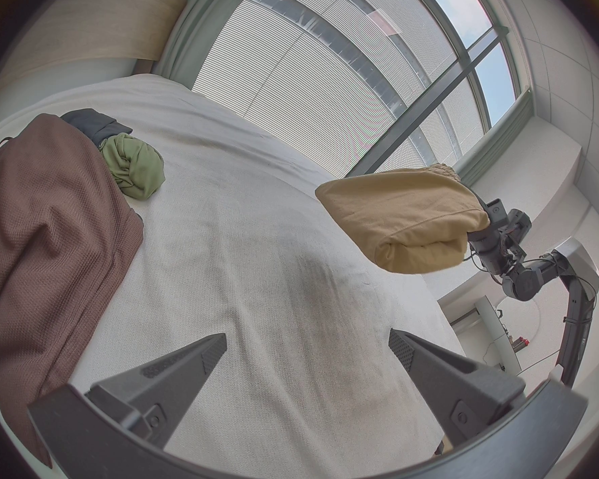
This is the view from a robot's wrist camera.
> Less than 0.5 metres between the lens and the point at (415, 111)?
no
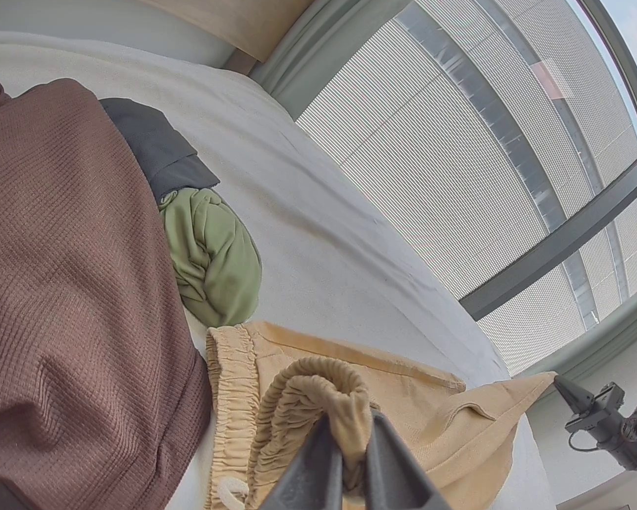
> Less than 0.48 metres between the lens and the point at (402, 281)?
no
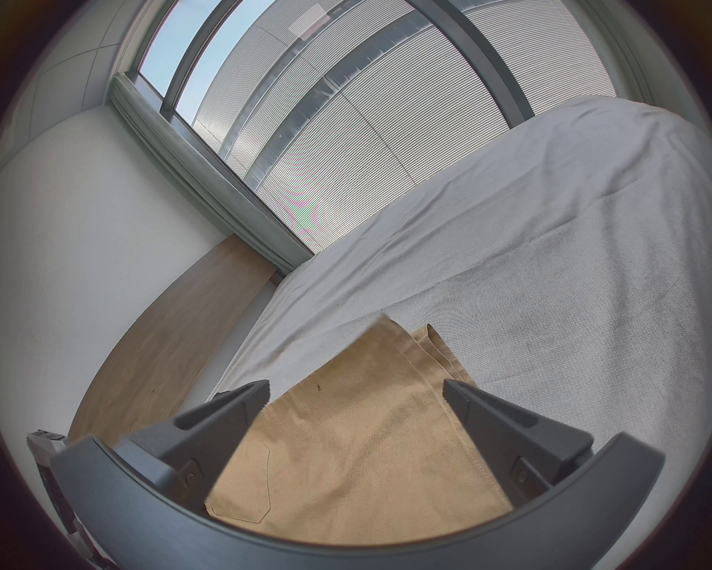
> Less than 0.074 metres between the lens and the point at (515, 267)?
no
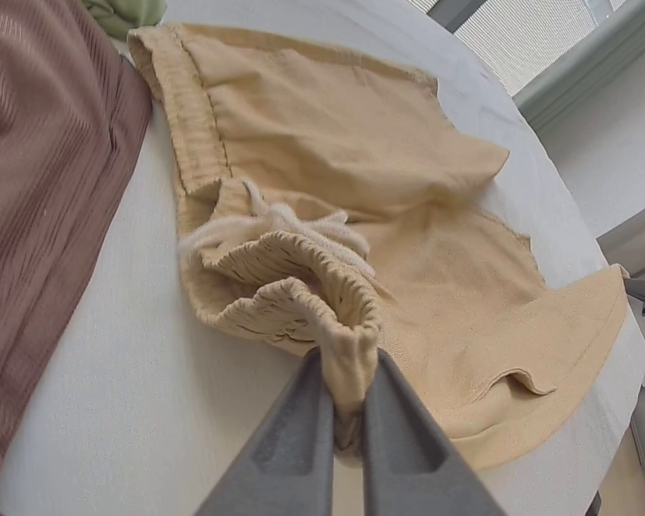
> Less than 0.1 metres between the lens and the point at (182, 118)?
no
